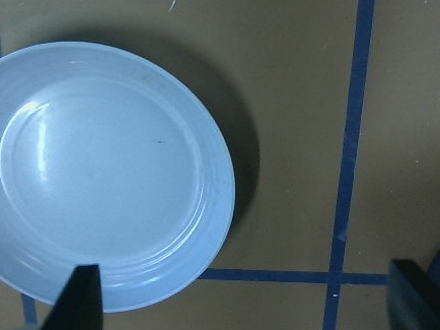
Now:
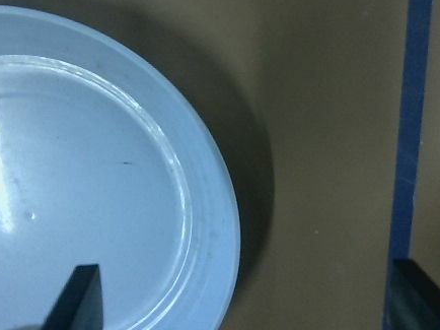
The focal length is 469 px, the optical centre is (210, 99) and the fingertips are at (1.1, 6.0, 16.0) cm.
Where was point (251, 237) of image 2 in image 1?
[243, 193]
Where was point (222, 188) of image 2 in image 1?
[224, 161]
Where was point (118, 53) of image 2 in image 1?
[157, 72]
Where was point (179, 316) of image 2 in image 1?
[193, 244]
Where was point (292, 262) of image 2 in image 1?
[270, 210]
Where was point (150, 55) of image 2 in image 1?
[179, 72]
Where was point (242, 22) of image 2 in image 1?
[242, 51]
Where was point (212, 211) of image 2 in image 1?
[217, 175]
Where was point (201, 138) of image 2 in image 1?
[211, 128]
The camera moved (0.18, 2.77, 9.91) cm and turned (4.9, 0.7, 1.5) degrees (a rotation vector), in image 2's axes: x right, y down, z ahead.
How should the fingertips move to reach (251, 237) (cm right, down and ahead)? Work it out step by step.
In image 1: (243, 193)
Lens distortion: small
Corrected for the turn = (243, 193) rotated by (-4.9, -0.7, -1.5) degrees = (241, 235)
Disparity in x = 241 − 251 = -10 px
Pixels from centre = 241 − 210 = 31 px
Depth = (focal length × move right − pixels from centre × move ahead) / disparity = (469 × 0.18 − 31 × 9.91) / (-10) = (84.42 − 307.21) / (-10) = -222.79 / (-10) = 22.3 cm
Right of the camera = (x − centre x) × depth / focal length = (251 − 210) × 22.3 / 469 = 1.9 cm
Down from the camera = (y − centre y) × depth / focal length = (237 − 99) × 22.3 / 469 = 6.6 cm
From the fingertips = (right, down, depth) − fingertips = (1.9, 6.6, 22.3) − (1.1, 6.0, 16.0) = (0.8, 0.6, 6.3) cm
Between the fingers? no
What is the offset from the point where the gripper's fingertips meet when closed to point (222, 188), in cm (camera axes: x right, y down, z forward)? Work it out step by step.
In image 1: (224, 161)
Lens distortion: small
Corrected for the turn = (224, 161) rotated by (-4.9, -0.7, -1.5) degrees = (221, 202)
Disparity in y = 202 − 188 = 14 px
Pixels from centre = 202 − 99 = 103 px
Depth = (focal length × move down − pixels from centre × move ahead) / disparity = (469 × 2.77 − 103 × 9.91) / 14 = (1299.13 − 1020.73) / 14 = 278.4 / 14 = 19.9 cm
Right of the camera = (x − centre x) × depth / focal length = (222 − 210) × 19.9 / 469 = 0.5 cm
Down from the camera = (y − centre y) × depth / focal length = (188 − 99) × 19.9 / 469 = 3.8 cm
From the fingertips = (right, down, depth) − fingertips = (0.5, 3.8, 19.9) − (1.1, 6.0, 16.0) = (-0.6, -2.2, 3.9) cm
Between the fingers? no
